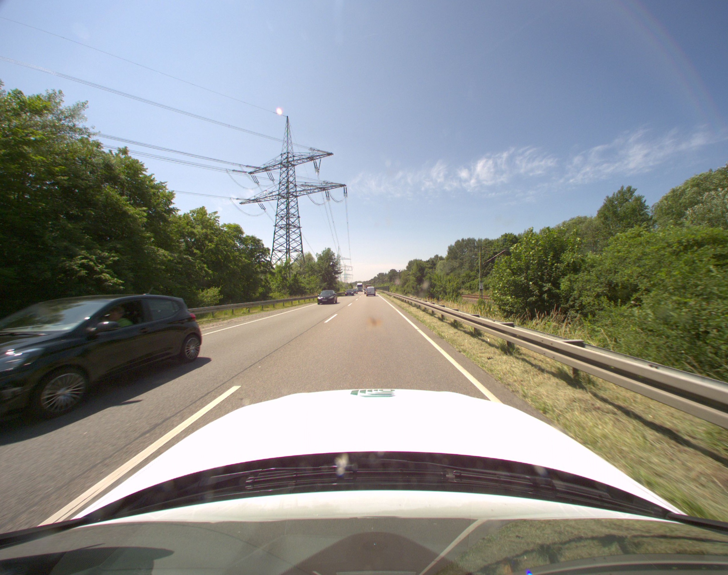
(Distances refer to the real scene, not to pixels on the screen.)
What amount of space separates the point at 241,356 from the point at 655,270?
9944mm

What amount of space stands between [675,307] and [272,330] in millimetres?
10660

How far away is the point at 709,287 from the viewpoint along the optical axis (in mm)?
4804

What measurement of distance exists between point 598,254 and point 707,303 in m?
6.73

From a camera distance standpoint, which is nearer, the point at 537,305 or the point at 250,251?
the point at 537,305

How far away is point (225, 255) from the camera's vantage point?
27.3 m

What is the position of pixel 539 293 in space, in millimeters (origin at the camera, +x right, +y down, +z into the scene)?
(6978, 306, 11148)

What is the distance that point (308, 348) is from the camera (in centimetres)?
684

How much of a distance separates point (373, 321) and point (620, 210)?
5309 centimetres

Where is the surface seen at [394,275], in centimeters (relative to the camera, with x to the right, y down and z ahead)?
(345, -147, 3681)

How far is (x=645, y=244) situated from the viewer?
8.18m

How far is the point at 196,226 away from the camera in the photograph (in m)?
26.7

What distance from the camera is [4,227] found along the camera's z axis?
11566 mm

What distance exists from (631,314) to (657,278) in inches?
72.6

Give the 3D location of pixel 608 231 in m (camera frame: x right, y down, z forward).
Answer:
(40.77, -9.13, 46.38)

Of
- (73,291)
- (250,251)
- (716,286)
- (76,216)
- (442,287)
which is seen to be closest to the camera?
(716,286)

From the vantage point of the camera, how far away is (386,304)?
23.5 metres

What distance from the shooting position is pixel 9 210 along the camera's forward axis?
10925 mm

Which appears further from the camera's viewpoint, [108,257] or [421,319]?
[108,257]

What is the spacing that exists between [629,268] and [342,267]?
5320cm

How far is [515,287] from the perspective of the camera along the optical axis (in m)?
12.3

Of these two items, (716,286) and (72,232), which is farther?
(72,232)

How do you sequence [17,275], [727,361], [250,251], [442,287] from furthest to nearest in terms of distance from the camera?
[442,287] > [250,251] > [17,275] > [727,361]
